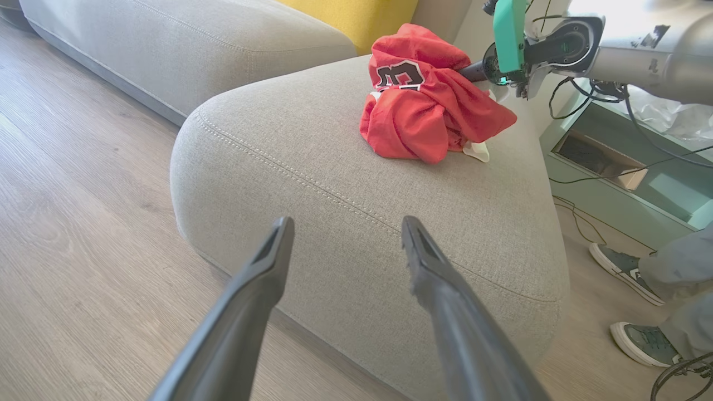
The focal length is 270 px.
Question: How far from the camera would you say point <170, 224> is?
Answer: 59 cm.

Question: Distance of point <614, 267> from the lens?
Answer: 90 cm.

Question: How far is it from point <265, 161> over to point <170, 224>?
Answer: 42 cm.

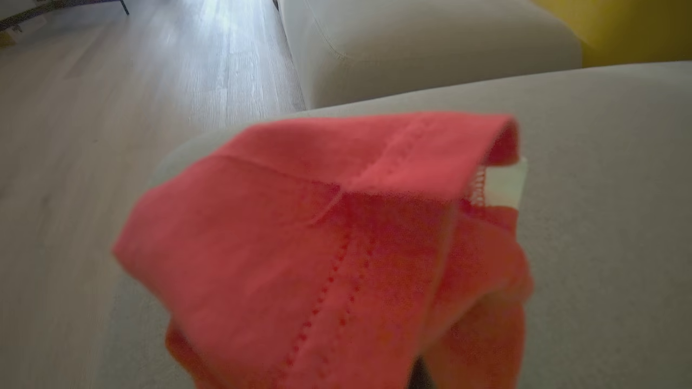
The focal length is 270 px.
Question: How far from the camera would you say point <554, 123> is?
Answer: 29 cm.

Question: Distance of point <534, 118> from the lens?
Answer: 30 cm.

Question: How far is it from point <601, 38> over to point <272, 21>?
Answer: 139 cm.

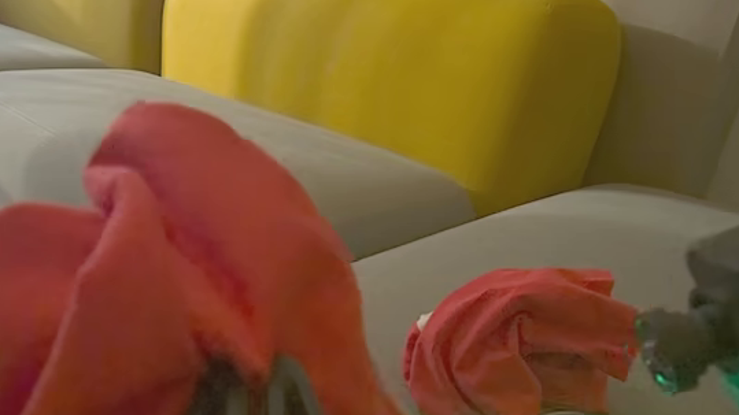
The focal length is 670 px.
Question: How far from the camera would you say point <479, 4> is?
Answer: 130 cm.

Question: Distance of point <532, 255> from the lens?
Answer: 84 cm.

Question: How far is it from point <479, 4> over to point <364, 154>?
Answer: 34 cm.

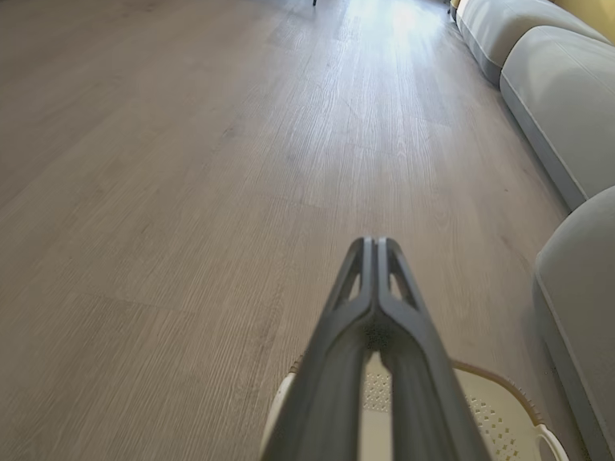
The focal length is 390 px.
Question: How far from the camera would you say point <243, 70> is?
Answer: 131 cm.

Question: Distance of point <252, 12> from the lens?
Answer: 181 cm.

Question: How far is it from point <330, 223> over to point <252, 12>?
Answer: 141 cm.

